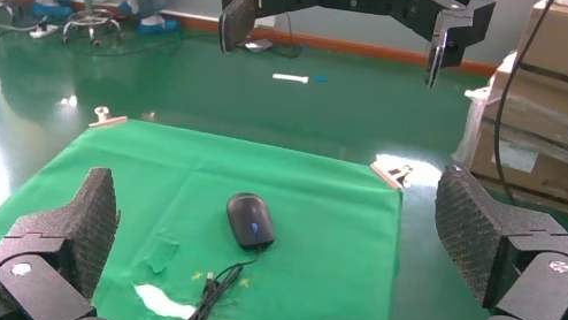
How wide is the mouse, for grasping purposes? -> 58 mm
